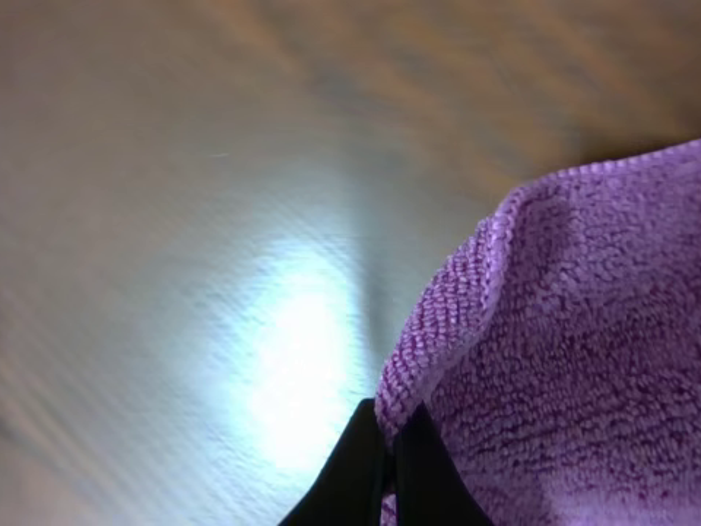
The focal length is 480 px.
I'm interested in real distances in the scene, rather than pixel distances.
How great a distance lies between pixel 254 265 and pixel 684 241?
121 millimetres

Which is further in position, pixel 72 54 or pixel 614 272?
pixel 72 54

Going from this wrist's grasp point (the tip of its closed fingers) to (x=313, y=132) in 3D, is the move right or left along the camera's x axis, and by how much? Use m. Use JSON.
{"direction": "left", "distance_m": 0.018}

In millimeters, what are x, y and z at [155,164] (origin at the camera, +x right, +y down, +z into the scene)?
(-65, -33, 164)

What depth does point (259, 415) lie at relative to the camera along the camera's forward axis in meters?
0.164

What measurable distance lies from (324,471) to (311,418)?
3.70 inches

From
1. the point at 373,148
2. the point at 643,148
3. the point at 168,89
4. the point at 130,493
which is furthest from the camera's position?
the point at 130,493

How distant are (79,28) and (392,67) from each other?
113 mm

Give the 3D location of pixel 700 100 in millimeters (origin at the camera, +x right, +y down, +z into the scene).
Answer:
(83, -39, 104)

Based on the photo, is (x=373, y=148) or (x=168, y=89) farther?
(x=168, y=89)

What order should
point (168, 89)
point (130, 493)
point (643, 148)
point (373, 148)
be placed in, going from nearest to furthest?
1. point (643, 148)
2. point (373, 148)
3. point (168, 89)
4. point (130, 493)

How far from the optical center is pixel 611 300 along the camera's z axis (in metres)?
0.114

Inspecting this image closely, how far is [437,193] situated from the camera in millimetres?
131

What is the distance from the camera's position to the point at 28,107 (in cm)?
18.1

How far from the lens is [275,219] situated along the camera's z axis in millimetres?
150

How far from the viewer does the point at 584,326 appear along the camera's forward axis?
0.116 meters

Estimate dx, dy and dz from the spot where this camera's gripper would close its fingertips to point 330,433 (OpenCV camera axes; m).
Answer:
(-0.014, 0.021, 0.060)

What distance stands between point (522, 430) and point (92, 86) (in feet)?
0.577

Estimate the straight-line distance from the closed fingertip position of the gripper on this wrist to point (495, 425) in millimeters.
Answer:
40

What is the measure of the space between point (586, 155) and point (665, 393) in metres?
0.063

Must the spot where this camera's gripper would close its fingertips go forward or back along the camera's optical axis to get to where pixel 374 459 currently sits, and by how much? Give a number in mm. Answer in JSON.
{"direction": "back", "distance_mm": 27}

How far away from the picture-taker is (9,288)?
0.653 ft

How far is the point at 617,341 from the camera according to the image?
0.375ft

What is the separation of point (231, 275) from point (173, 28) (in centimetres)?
8.1

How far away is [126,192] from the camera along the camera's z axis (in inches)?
6.71

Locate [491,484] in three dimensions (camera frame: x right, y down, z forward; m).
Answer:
(0.037, 0.058, 0.121)
